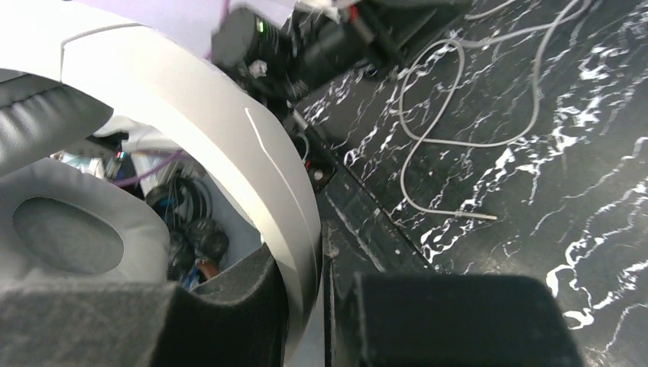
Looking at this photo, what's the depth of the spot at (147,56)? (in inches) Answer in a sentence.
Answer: In camera coordinates, the spot at (147,56) has a depth of 3.2 in.
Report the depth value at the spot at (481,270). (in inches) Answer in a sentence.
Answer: The spot at (481,270) has a depth from the camera of 17.9 in.
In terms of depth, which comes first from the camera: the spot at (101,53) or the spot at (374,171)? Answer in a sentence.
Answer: Between the spot at (101,53) and the spot at (374,171), the one more in the foreground is the spot at (101,53).
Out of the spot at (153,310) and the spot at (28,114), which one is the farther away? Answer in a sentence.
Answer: Between the spot at (28,114) and the spot at (153,310), the one that lies farther from the camera is the spot at (28,114).
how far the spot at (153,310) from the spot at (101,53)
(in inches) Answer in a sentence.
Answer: Going straight from the spot at (153,310) to the spot at (101,53) covers 2.7 in.
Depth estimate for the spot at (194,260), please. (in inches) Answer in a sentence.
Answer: In camera coordinates, the spot at (194,260) has a depth of 31.4 in.
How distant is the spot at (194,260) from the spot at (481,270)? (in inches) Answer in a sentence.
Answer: In the real scene, the spot at (481,270) and the spot at (194,260) are separated by 25.0 in, point to point.
